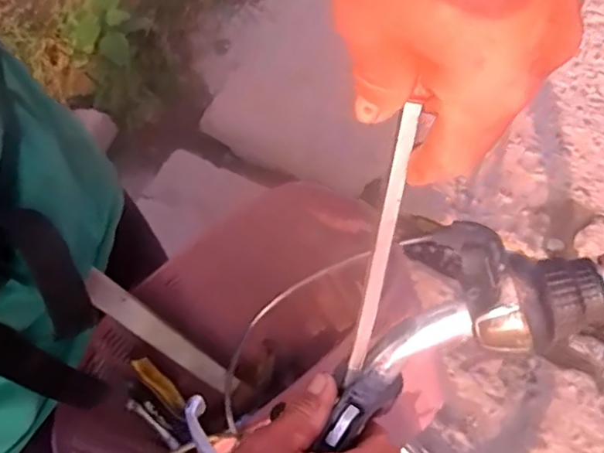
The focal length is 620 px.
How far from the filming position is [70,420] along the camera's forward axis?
0.61 metres

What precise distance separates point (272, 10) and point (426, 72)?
2.00 meters

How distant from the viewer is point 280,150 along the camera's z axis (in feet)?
6.09

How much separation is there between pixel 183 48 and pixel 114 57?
0.28m

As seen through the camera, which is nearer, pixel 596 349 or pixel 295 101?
pixel 596 349

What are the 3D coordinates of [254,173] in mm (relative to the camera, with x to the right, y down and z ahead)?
(-145, -160, 1861)

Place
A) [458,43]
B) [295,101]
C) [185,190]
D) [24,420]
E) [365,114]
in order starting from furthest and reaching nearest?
1. [295,101]
2. [185,190]
3. [24,420]
4. [365,114]
5. [458,43]

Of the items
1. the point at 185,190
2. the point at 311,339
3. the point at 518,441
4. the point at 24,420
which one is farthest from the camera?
the point at 185,190

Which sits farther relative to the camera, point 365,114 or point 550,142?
point 550,142

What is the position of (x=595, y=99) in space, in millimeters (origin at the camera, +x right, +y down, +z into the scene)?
(908, -395, 1943)

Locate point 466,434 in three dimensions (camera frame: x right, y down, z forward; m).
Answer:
(0.358, 0.453, 1.355)

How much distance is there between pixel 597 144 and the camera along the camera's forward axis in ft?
6.09

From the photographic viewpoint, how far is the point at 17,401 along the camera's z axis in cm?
49.3

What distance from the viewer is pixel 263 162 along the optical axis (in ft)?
6.11

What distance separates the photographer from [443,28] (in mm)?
182

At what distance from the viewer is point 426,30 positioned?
185 mm

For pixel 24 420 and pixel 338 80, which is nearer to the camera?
pixel 24 420

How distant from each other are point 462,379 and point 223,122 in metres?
1.03

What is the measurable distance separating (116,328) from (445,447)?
0.92 meters

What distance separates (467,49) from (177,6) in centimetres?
193.2

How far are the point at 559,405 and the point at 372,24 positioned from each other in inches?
56.00

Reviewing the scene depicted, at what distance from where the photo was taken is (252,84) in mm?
1944

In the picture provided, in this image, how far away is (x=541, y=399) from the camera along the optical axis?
56.19 inches
